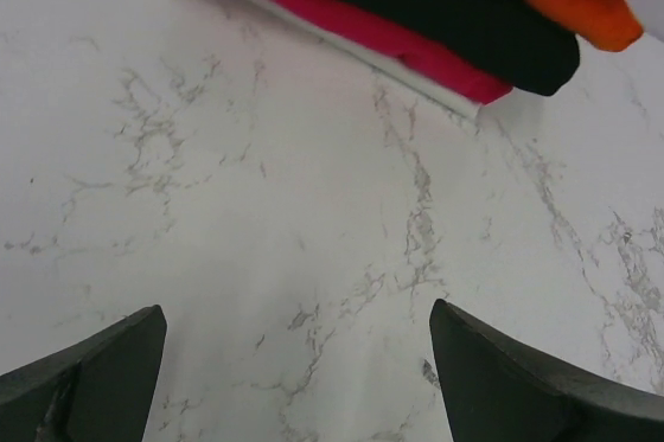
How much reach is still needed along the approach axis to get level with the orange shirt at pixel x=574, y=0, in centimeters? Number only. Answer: 16.2
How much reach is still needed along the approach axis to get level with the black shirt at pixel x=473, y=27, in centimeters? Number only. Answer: 17.7
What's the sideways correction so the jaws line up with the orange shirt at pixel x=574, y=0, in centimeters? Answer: right 13.7
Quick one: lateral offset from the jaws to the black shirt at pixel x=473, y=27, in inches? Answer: right 3.8
